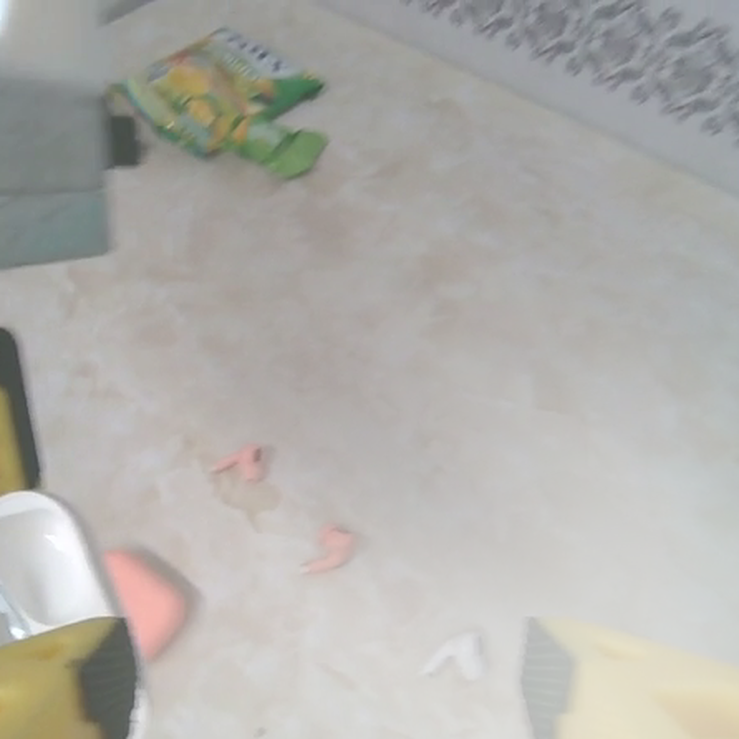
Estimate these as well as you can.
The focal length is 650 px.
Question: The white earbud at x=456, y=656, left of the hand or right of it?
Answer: right

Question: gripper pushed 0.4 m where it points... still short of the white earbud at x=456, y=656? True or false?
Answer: false

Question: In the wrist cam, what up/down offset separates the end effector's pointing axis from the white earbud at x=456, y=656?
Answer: 0.178 m down

